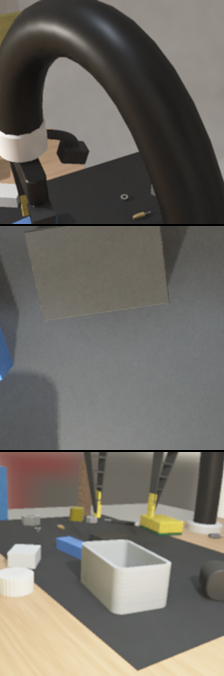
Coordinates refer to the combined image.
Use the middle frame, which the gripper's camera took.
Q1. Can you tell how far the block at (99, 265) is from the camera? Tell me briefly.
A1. Estimated at 17.0 cm.

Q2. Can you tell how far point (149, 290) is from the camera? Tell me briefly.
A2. Estimated at 17.2 cm.

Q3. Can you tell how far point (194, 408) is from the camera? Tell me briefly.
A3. Estimated at 21.9 cm.

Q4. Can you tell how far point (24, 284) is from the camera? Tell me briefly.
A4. Estimated at 20.1 cm.

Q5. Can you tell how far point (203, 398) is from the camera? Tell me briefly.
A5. Estimated at 21.7 cm.

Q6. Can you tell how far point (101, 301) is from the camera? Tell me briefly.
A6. Estimated at 17.5 cm.

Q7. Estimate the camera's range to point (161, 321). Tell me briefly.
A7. Around 20.3 cm.

